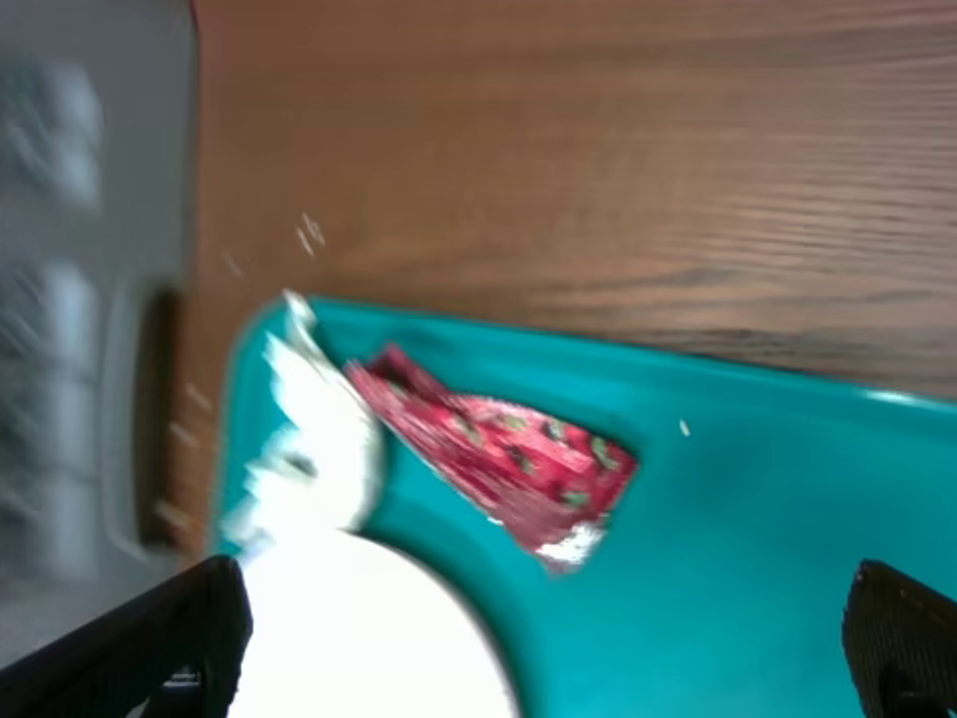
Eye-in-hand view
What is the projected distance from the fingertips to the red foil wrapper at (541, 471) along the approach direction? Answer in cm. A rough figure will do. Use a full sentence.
Counting only the direction the gripper points, the red foil wrapper at (541, 471) is ahead of the jaw tips by 16 cm.
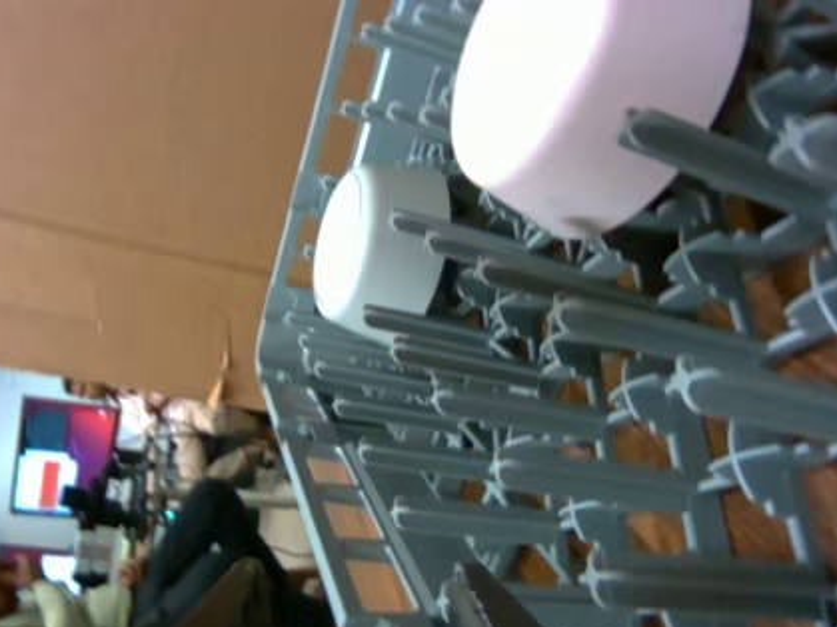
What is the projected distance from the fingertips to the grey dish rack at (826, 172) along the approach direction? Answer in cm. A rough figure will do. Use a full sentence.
Counting only the direction the gripper points, the grey dish rack at (826, 172) is ahead of the jaw tips by 6 cm.
